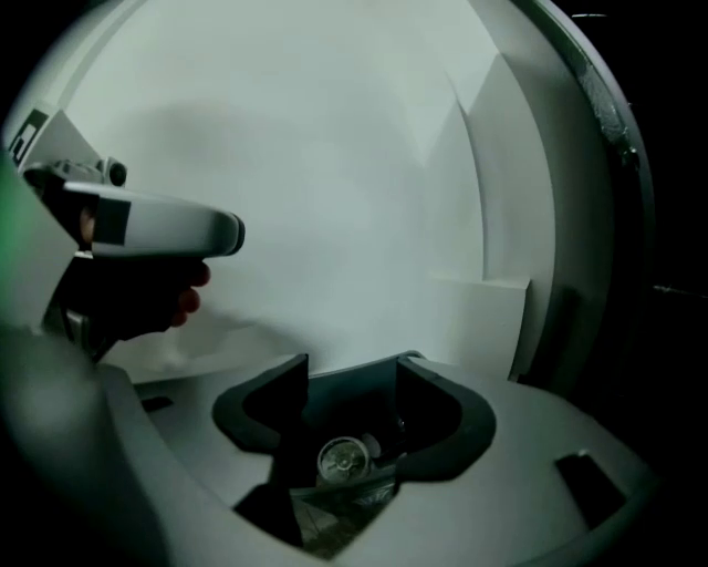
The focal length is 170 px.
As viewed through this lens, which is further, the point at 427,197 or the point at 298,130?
the point at 427,197

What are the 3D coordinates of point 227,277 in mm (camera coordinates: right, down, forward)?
(-189, -2, 218)

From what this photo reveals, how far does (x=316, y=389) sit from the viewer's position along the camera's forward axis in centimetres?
26.8

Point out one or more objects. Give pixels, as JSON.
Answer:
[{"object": "bottle", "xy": [340, 457]}]

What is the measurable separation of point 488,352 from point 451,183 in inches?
17.22

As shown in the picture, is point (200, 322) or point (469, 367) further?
point (469, 367)

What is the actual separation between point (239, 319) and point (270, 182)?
0.23 m

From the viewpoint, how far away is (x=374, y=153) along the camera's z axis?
0.33m

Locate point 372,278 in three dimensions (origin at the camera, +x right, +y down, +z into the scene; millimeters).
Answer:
(42, -1, 359)

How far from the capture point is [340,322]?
0.33 m

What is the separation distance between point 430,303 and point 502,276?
0.697ft

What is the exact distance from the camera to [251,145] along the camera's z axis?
8.19 inches

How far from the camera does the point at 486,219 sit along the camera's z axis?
13.67 inches

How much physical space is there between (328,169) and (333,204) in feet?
0.23

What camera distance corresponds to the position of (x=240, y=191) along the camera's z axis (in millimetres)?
214

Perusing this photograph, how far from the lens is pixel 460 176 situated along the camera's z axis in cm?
33.1

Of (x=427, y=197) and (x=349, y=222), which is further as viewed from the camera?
(x=427, y=197)

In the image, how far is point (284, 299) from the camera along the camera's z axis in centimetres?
26.8
